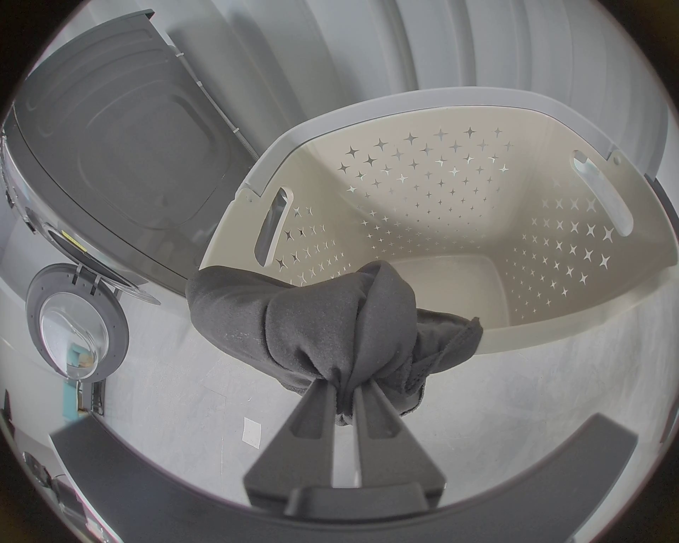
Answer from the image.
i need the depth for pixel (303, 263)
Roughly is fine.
Around 24 centimetres.
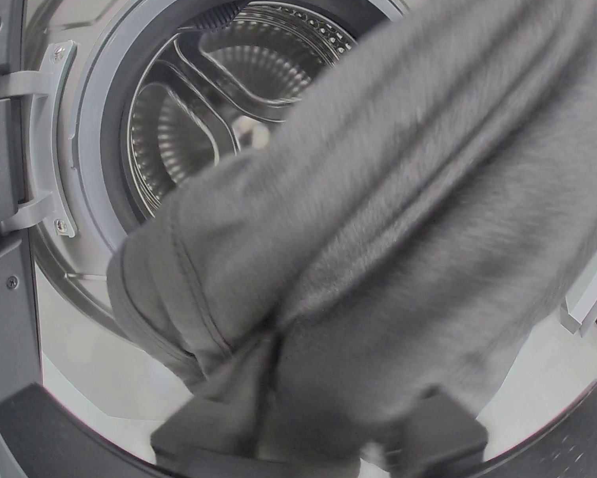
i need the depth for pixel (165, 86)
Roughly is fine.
Around 28 centimetres.
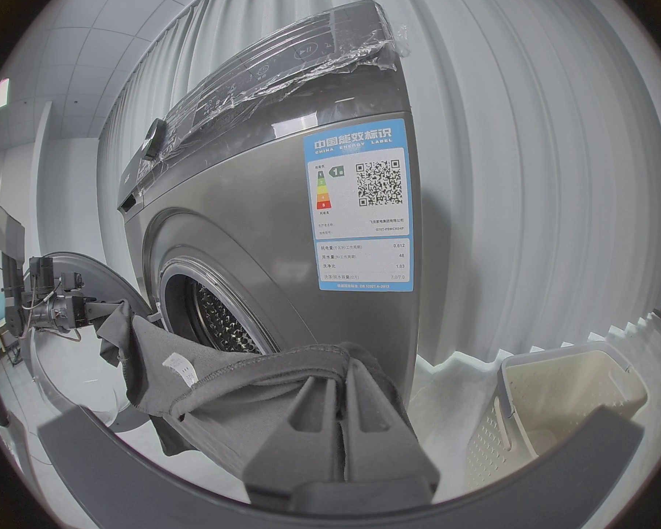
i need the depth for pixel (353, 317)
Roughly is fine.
Around 14 centimetres.
